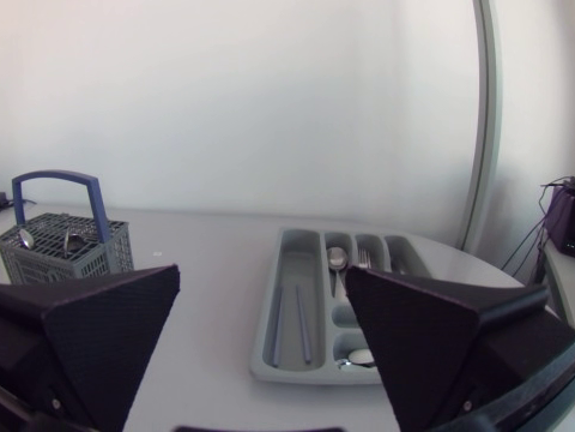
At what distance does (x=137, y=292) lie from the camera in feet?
0.22

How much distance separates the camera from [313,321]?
15.04 inches

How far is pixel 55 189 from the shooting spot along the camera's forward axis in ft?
2.41

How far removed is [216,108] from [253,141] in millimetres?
142

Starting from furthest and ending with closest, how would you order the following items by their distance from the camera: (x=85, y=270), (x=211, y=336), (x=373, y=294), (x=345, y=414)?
(x=211, y=336) > (x=85, y=270) > (x=345, y=414) > (x=373, y=294)

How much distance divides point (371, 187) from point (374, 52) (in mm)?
415

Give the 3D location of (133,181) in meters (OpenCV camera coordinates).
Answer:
(-0.484, -0.104, 0.758)

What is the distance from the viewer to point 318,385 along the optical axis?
0.895 feet

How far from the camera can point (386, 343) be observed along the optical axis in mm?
74

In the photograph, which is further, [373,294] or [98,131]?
[98,131]

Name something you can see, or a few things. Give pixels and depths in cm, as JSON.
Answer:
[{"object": "tray", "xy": [289, 315], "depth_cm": 39.8}, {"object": "basket", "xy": [67, 245], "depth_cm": 27.0}]

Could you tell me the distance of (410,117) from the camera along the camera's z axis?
29.23 inches

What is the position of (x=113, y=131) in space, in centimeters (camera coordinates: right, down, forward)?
(-54.2, -26.1, 69.7)

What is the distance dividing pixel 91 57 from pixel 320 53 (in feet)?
2.40

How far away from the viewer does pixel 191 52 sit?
2.097ft

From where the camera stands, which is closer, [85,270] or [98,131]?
[85,270]

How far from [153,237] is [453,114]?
0.97 metres

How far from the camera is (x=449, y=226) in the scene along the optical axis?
881mm
